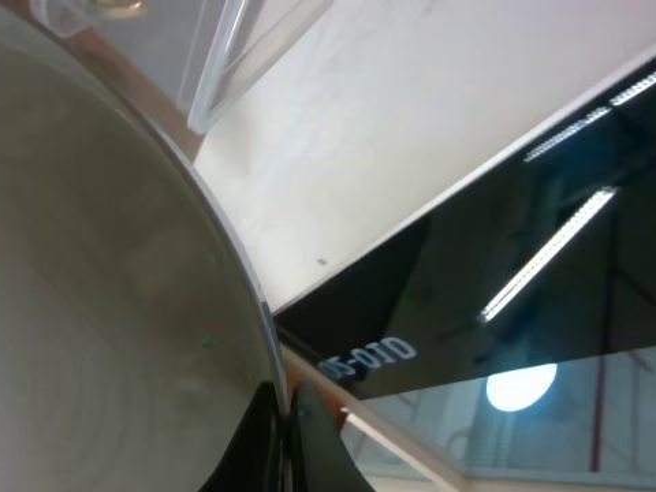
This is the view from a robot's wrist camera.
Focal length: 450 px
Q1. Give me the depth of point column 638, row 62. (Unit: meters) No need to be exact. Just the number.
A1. 0.47

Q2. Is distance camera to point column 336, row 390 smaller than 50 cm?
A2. no

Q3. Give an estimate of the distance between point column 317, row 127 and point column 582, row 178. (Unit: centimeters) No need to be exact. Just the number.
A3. 37

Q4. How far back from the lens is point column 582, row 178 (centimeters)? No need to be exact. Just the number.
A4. 57

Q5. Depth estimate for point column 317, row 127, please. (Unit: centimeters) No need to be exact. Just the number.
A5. 69

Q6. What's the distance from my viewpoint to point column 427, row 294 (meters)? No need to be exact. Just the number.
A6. 0.87

